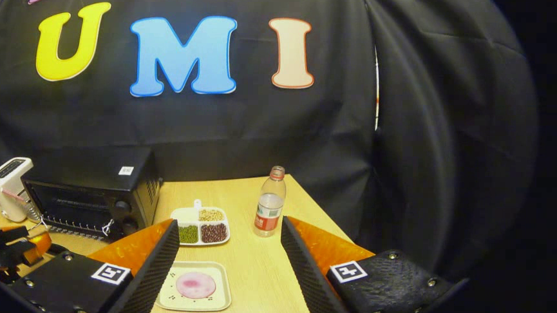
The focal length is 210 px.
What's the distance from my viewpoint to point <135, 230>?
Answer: Maybe 13.9 inches.
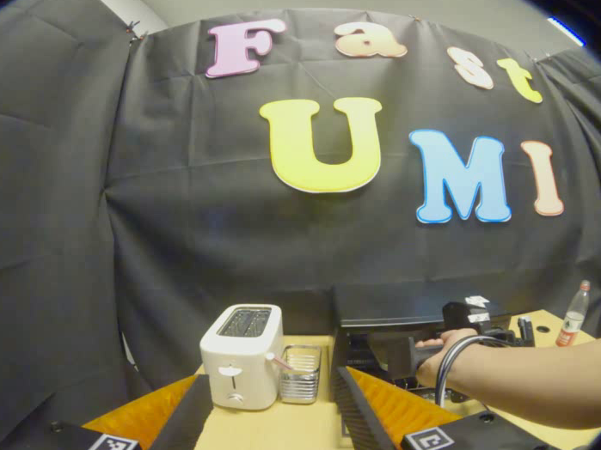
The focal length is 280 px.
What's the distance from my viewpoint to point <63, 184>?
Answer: Maybe 19.4 inches.
